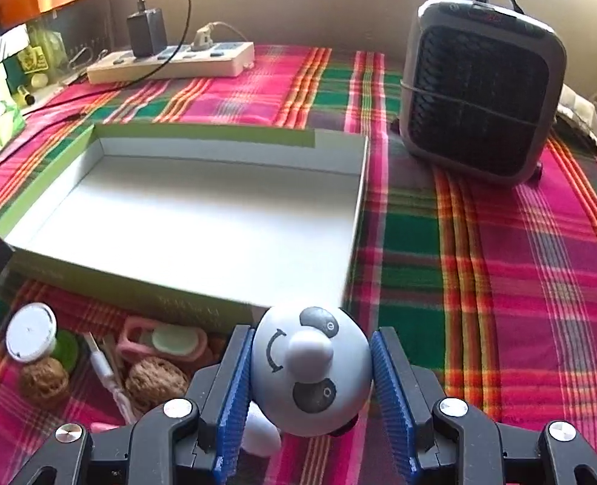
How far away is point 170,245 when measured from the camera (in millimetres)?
226

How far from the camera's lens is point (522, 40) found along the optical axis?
7.05 inches

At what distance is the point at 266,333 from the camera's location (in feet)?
0.35

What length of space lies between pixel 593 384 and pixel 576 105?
318 millimetres

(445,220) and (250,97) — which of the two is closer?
(445,220)

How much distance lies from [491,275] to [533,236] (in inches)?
2.29

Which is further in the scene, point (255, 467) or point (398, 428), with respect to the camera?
point (255, 467)

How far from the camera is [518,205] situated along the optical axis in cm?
24.6

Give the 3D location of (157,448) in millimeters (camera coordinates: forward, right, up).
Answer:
(62, -28, -40)

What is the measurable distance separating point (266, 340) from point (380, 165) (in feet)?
0.68

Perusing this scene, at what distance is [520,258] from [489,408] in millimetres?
107

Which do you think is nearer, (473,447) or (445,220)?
(473,447)

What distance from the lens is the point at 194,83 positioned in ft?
1.34

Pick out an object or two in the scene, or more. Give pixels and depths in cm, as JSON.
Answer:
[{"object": "plaid cloth", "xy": [525, 261], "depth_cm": 20.9}, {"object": "round white panda toy", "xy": [310, 370], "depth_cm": 9.7}, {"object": "black charger", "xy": [146, 31], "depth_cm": 41.5}]

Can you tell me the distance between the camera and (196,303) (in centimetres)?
16.3

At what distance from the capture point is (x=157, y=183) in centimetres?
27.0

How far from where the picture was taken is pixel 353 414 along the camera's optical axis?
103 millimetres

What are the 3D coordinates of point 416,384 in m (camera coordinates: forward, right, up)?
(0.083, 0.028, -0.034)
